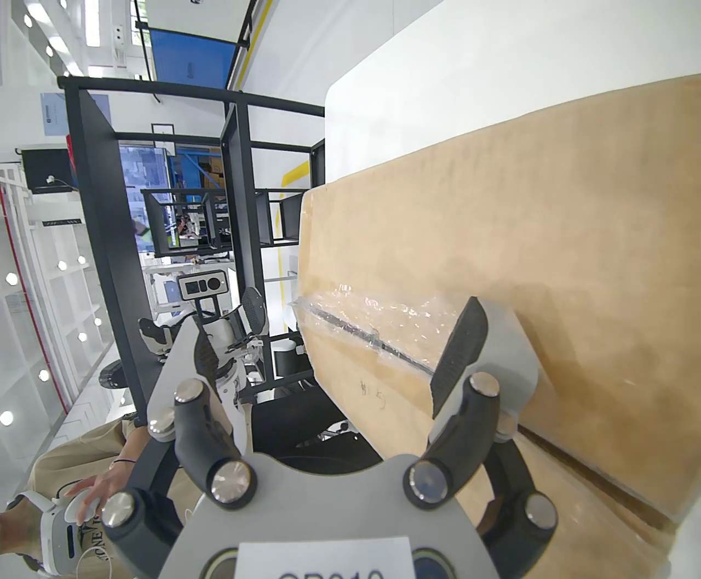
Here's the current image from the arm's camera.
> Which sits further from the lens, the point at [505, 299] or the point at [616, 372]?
the point at [505, 299]
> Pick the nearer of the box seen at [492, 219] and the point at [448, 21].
the box seen at [492, 219]
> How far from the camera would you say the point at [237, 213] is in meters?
approx. 0.888 meters
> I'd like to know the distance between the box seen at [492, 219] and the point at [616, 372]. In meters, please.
approx. 0.071 meters
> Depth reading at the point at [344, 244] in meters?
approx. 0.227 meters
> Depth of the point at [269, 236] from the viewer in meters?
approx. 1.615 meters
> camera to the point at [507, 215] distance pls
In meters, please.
approx. 0.108 meters
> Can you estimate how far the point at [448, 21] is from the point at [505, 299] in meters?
approx. 0.355 meters
